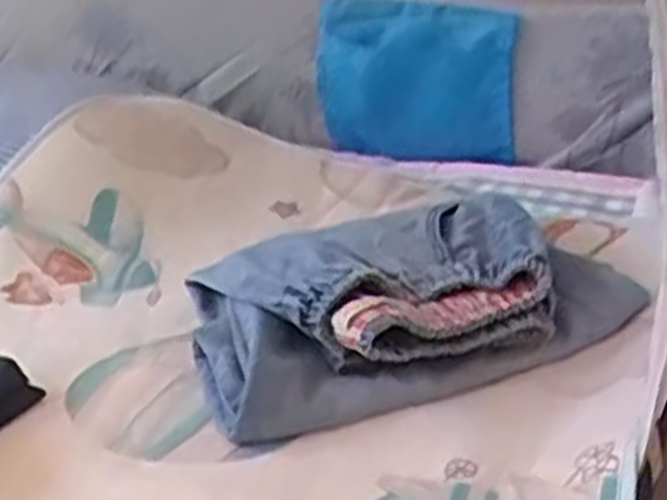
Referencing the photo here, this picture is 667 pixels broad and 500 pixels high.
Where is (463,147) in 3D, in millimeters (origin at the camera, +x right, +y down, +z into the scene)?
(138, -109, 1047)

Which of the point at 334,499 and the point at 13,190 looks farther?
the point at 13,190

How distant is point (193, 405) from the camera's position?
0.68 meters

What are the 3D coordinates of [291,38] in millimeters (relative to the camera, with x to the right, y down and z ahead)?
(-44, -224, 1049)

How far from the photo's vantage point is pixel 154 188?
36.90 inches

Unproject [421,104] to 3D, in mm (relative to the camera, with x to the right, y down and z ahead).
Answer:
(92, -153, 1035)

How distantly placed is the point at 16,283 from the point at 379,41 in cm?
42.6

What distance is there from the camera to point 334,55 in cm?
104.6

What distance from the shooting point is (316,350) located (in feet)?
2.33

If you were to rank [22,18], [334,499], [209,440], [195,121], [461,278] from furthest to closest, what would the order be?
[22,18], [195,121], [461,278], [209,440], [334,499]

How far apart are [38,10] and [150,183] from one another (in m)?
0.39

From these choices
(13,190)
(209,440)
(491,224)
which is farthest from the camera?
(13,190)

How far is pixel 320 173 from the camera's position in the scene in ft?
3.19

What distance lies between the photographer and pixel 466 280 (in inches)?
27.99

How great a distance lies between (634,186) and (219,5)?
0.48 meters

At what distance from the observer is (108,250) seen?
0.89m

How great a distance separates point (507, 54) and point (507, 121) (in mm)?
73

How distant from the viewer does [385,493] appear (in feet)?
1.95

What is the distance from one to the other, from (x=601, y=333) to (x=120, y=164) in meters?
0.48

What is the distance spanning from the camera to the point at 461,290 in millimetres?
704

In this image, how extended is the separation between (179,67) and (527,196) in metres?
0.45

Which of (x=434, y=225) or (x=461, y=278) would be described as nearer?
(x=461, y=278)
